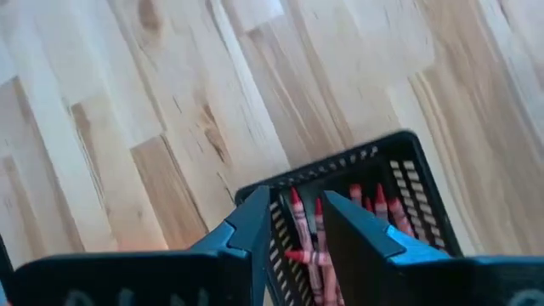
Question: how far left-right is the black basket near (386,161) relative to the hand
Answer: Right by 68 millimetres

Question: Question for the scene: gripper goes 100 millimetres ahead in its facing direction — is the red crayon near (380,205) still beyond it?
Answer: Nope

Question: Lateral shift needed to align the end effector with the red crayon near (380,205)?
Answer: Right by 63 millimetres

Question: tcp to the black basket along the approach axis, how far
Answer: 88 millimetres

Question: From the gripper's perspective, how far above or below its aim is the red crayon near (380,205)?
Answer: Down by 49 millimetres

